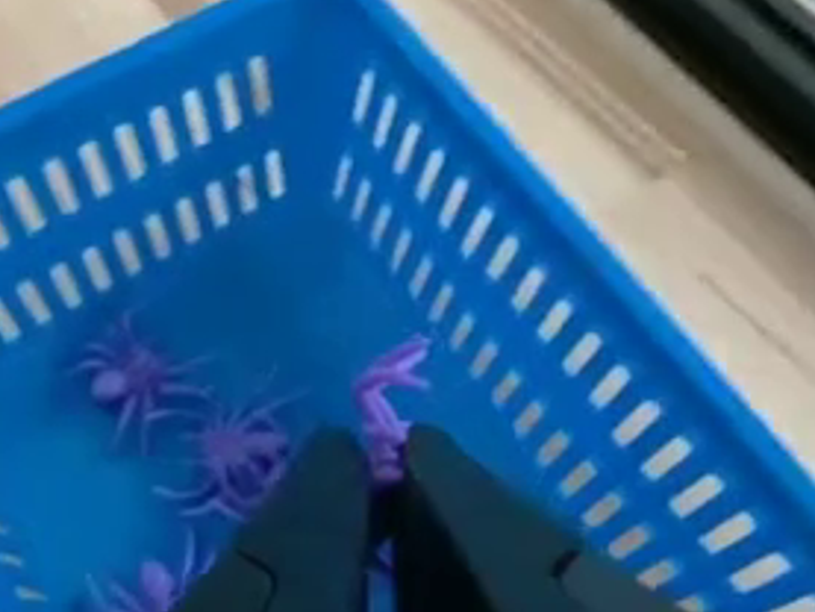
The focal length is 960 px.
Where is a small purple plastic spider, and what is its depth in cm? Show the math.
Pixel: (139, 381)
Opposite edges: (104, 334), (171, 412)
Size in pixels = sqrt((171 - 104)**2 + (412 - 334)**2) = 103 px
True size ~ 2.2 cm
Distance from the camera = focal length * true size / size in pixels = 960 * 2.2 / 103 = 20.5 cm
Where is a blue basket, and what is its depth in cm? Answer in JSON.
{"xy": [257, 186], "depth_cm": 20.3}
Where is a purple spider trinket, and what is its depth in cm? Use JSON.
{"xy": [386, 375], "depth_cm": 19.7}
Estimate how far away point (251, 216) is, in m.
0.208
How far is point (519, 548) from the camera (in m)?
0.075
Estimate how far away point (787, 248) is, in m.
0.215
